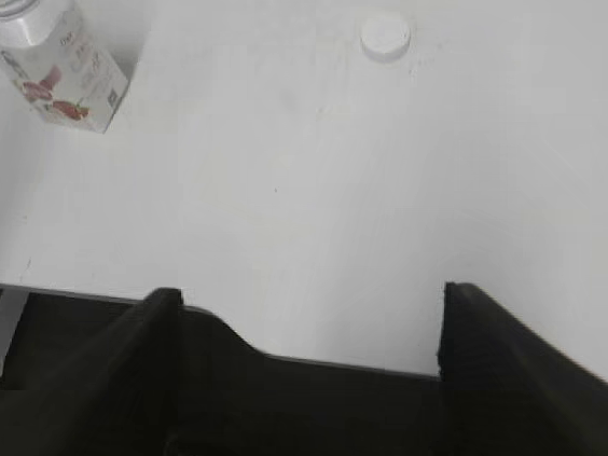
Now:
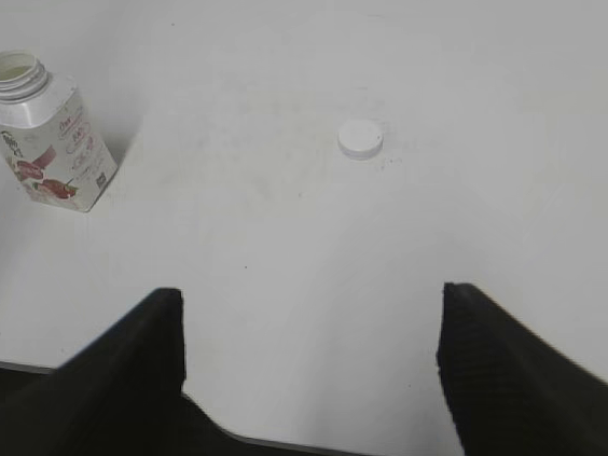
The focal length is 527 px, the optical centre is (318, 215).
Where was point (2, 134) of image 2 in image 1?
[2, 54]
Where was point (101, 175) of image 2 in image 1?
[112, 92]
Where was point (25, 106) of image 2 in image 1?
[21, 22]
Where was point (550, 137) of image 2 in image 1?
[599, 26]
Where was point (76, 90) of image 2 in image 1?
[72, 0]
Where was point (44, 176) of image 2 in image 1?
[53, 97]
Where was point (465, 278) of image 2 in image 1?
[499, 190]
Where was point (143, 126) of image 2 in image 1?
[152, 35]
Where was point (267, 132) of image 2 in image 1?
[284, 35]
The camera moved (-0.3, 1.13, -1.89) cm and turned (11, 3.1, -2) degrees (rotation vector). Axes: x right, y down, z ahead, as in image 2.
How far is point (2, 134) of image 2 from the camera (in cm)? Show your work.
Match in image 1: (2, 54)
Lens distortion: small
Corrected for the turn = (2, 54) rotated by (-11, -3.1, 2) degrees = (-20, 145)
Shift in x = -20 - 2 = -22 px
Pixels from centre = -20 - 318 = -338 px
Depth = (focal length * move right - pixels from centre * move ahead) / shift = (527 * (-0.3) - (-338) * (-1.89)) / (-22) = (-158.1 - 638.82) / (-22) = -796.92 / (-22) = 36.2 cm
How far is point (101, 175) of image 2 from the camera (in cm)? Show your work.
Match in image 1: (112, 92)
Lens distortion: small
Corrected for the turn = (112, 92) rotated by (-11, -3.1, 2) degrees = (87, 186)
Shift in x = 87 - 101 = -14 px
Pixels from centre = 87 - 318 = -231 px
Depth = (focal length * move right - pixels from centre * move ahead) / shift = (527 * (-0.3) - (-231) * (-1.89)) / (-14) = (-158.1 - 436.59) / (-14) = -594.69 / (-14) = 42.5 cm
